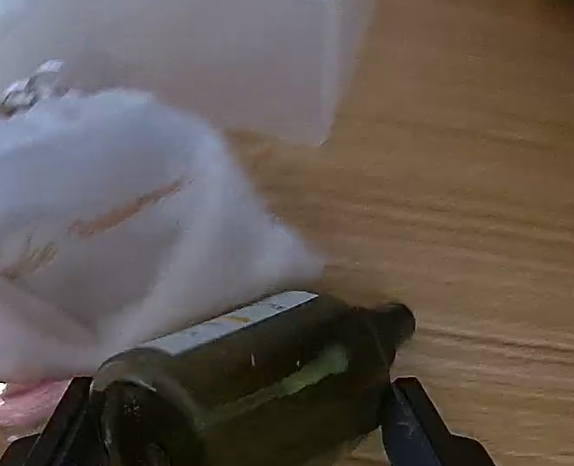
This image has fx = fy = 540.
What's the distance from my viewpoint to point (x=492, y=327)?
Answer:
About 16.5 cm
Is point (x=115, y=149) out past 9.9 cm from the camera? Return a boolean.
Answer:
True
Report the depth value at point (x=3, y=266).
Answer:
About 11.4 cm
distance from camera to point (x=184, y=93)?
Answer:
About 22.3 cm
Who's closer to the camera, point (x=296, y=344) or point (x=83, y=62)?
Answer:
Point (x=296, y=344)
